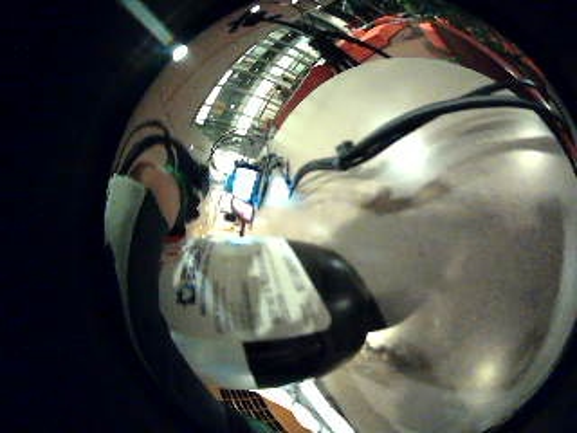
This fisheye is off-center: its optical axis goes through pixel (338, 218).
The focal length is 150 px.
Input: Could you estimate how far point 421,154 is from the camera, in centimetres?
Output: approx. 7.3 centimetres
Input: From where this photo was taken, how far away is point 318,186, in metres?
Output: approx. 0.148 metres
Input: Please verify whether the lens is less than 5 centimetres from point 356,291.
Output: no
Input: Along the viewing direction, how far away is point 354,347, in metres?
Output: approx. 0.056 metres
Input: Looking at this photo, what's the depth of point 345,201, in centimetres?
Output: approx. 11.5 centimetres
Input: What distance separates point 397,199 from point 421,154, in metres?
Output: approx. 0.032 metres
